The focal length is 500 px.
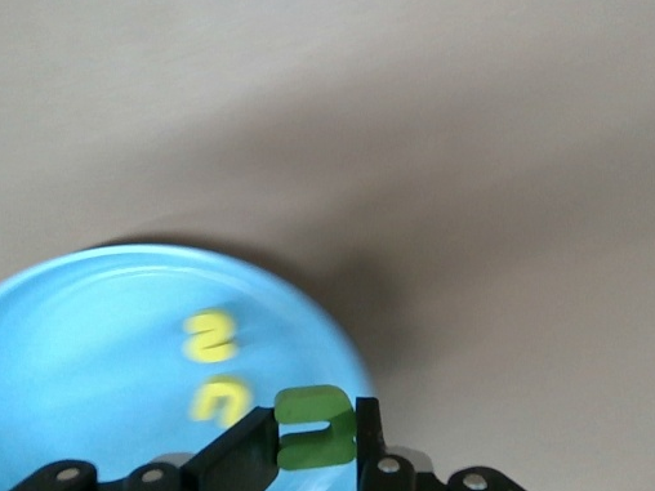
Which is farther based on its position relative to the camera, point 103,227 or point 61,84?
point 103,227

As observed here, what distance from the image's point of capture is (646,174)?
234mm

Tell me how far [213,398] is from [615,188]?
0.220 meters

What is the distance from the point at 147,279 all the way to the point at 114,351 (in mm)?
42

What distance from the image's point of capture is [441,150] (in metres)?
0.223

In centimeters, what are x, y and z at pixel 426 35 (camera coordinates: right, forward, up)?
(4.2, 20.7, 8.8)

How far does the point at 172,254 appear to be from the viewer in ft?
0.684

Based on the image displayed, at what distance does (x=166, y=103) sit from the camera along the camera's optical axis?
0.685 ft

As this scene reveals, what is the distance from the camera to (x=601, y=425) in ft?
0.922

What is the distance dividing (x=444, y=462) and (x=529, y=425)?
0.052 meters

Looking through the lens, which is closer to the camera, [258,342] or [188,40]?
[188,40]

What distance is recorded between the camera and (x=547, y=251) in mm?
243

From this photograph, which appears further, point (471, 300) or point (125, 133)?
point (471, 300)

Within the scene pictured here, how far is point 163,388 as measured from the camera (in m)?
0.245

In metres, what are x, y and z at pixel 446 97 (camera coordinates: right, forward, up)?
(0.052, 0.216, 0.065)

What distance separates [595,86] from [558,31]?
0.031 m

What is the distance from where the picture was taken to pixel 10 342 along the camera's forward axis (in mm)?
225

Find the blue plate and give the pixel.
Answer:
(56,362)
